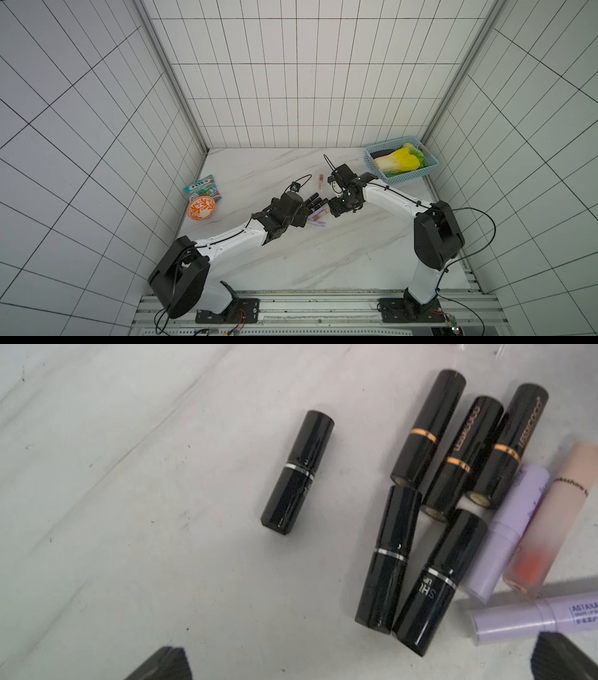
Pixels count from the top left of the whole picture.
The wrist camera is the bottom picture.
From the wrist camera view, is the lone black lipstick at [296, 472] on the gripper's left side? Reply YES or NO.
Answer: YES
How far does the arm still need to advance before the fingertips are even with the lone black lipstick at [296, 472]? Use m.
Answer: Approx. 0.123 m.
